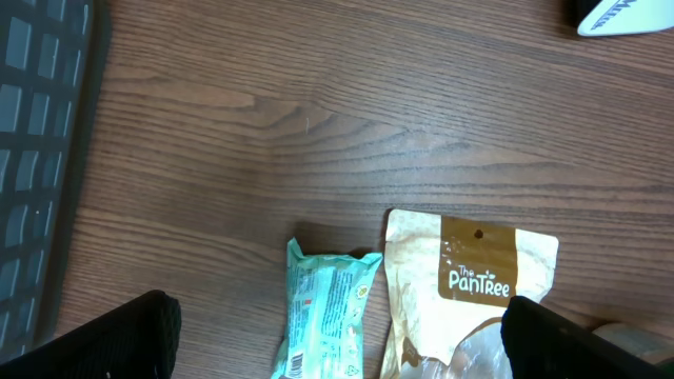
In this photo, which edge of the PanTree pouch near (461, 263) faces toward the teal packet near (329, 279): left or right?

Left

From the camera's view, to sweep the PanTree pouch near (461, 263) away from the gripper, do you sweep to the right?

Yes

